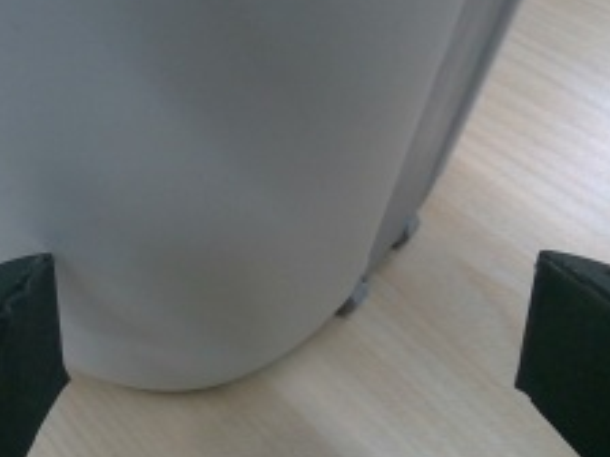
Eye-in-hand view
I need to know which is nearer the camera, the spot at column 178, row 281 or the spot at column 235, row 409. Should be the spot at column 178, row 281.
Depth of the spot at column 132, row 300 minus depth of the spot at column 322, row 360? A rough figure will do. Estimated -5 cm.
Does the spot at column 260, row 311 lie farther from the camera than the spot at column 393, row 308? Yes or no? no
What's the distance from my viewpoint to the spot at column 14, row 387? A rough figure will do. Approximately 7 cm.
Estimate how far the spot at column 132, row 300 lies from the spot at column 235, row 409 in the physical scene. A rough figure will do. Approximately 5 cm.
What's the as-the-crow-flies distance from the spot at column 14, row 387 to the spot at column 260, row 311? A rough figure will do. About 6 cm, straight-line.
